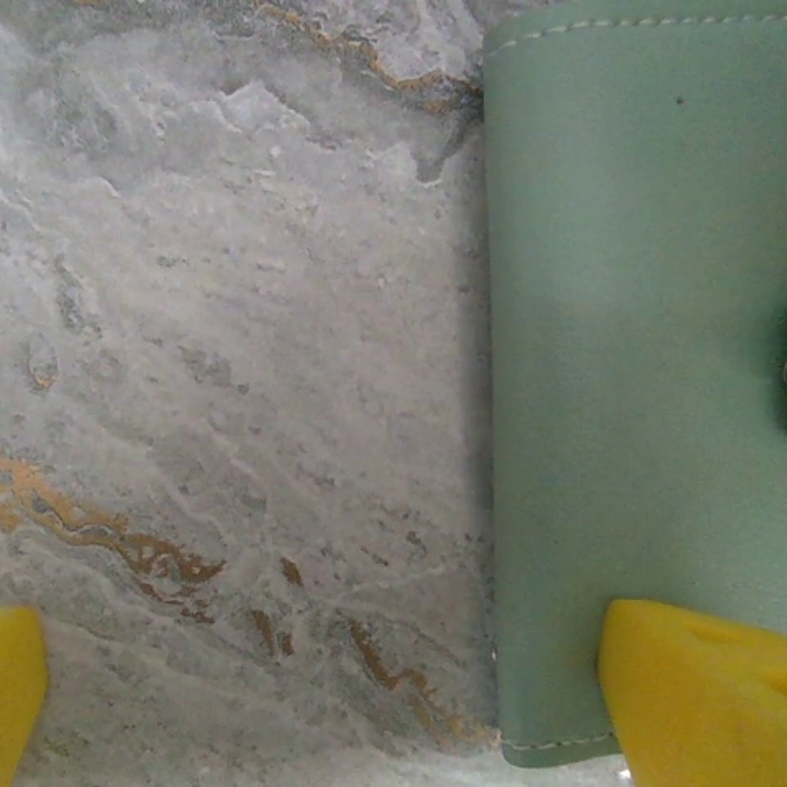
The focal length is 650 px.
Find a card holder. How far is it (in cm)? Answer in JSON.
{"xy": [646, 328], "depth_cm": 8.5}
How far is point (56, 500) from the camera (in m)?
0.092
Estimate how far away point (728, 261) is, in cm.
8.5
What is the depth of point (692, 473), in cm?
8.8
